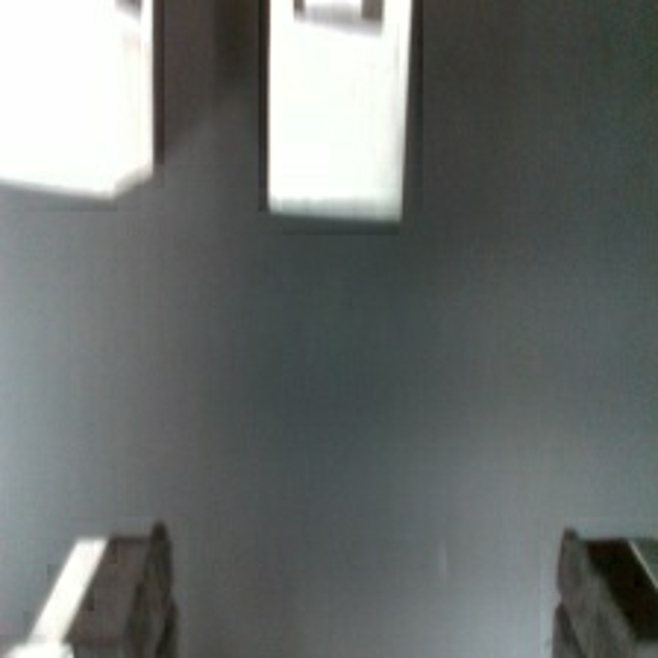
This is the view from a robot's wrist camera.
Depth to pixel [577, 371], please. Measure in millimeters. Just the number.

150

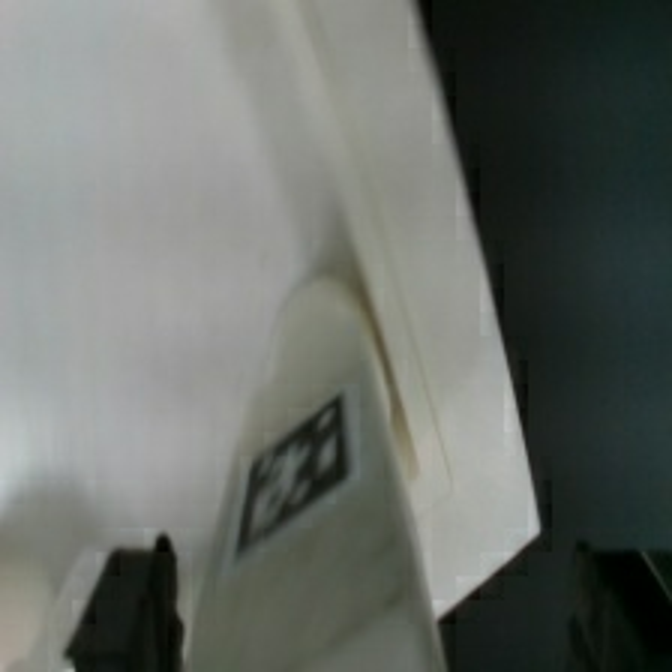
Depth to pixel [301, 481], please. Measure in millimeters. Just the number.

81

